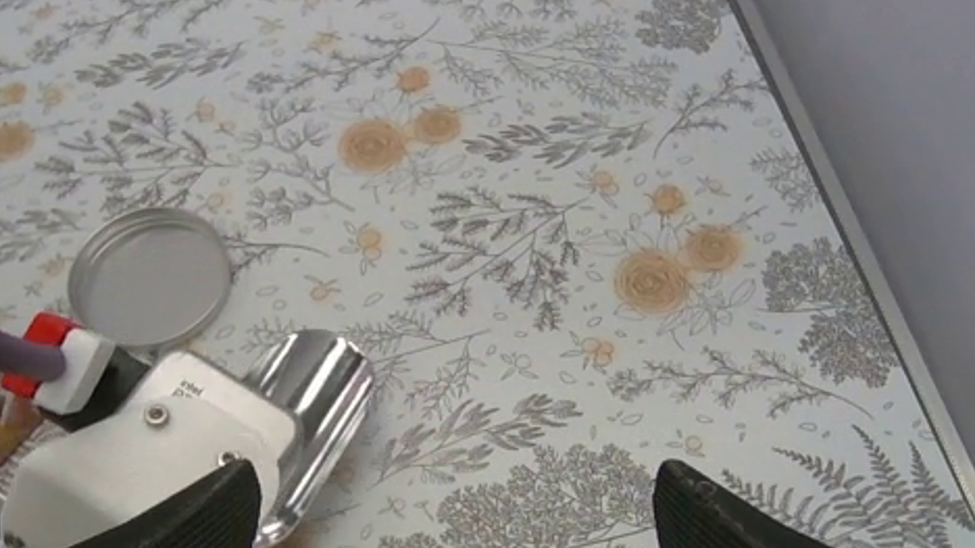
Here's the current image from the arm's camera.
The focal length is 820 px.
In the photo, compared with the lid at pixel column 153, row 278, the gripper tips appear lower.
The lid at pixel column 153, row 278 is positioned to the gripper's left.
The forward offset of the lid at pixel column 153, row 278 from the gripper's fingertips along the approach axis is 24.7cm.
